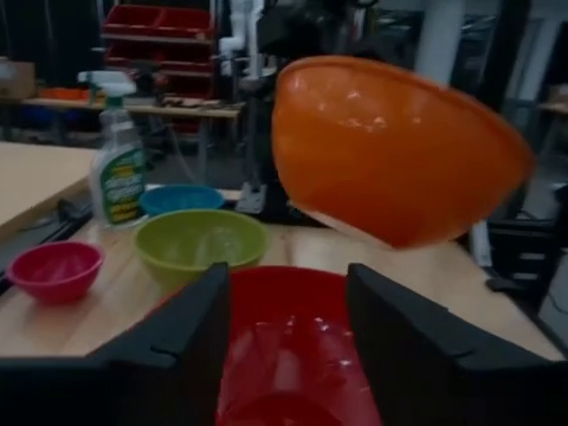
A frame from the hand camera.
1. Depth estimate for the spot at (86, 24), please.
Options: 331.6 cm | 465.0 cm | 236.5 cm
331.6 cm
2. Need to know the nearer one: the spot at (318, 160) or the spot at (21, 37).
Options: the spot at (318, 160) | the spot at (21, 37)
the spot at (318, 160)
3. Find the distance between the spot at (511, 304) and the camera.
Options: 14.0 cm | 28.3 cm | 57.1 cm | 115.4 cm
57.1 cm
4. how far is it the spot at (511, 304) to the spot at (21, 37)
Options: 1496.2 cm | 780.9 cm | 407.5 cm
407.5 cm
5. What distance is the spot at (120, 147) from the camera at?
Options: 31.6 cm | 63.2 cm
63.2 cm
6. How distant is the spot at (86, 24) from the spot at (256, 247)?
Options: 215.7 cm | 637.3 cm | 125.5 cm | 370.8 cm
370.8 cm
